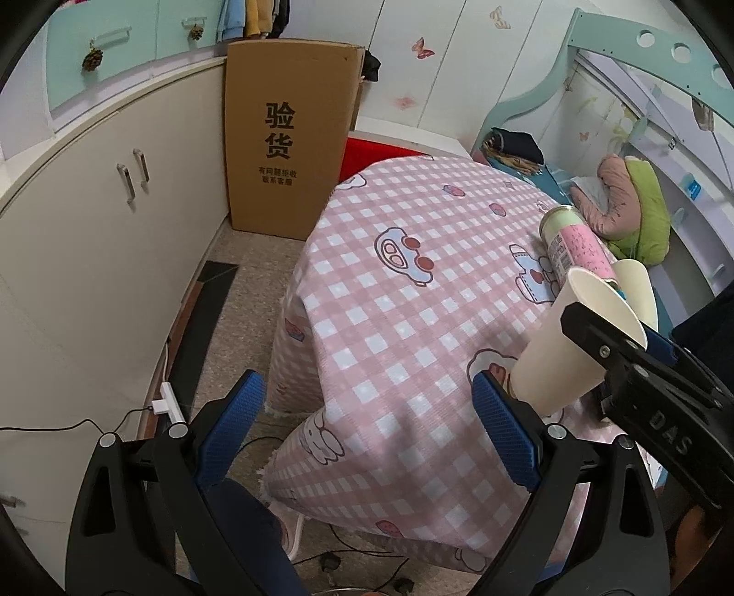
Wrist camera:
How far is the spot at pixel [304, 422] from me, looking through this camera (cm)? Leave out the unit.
19.2
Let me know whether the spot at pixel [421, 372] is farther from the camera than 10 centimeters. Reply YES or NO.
YES
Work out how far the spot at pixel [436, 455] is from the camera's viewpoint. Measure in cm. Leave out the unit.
14.1
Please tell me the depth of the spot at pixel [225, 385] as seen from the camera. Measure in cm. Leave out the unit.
76.3
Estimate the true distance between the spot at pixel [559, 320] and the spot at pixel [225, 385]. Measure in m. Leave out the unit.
0.875
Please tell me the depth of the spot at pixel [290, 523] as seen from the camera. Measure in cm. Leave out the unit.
53.6
